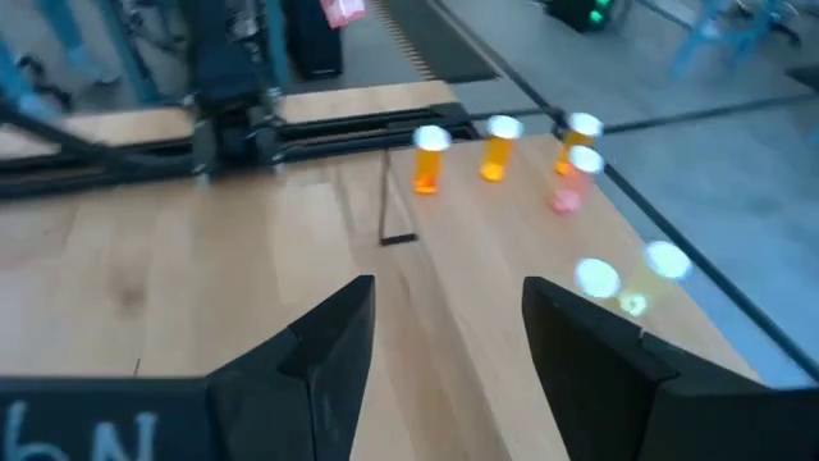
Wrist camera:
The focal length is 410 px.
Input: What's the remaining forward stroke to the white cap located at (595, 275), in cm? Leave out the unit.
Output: 14.2
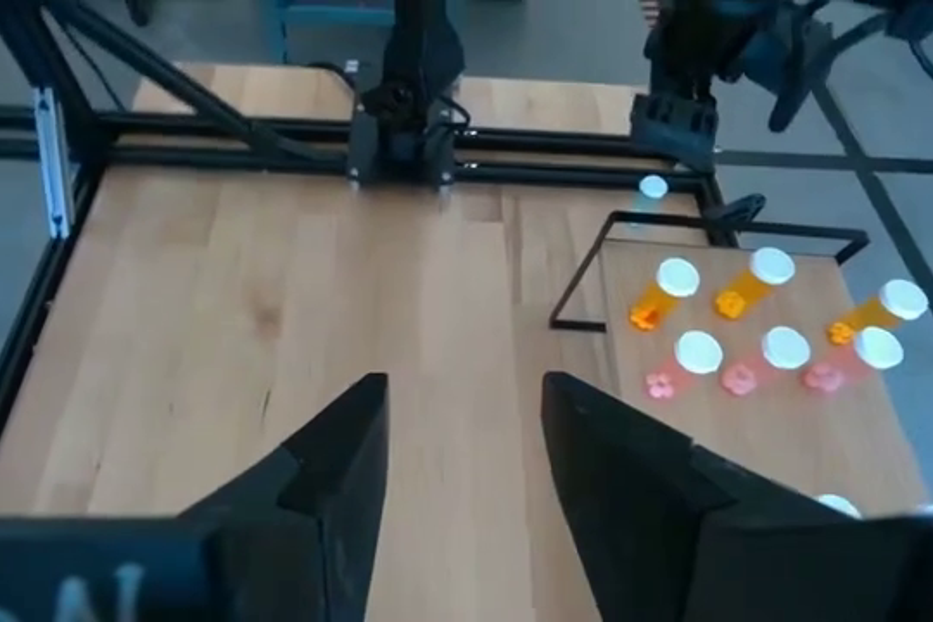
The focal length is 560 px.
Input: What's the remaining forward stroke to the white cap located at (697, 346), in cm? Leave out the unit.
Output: 21.7
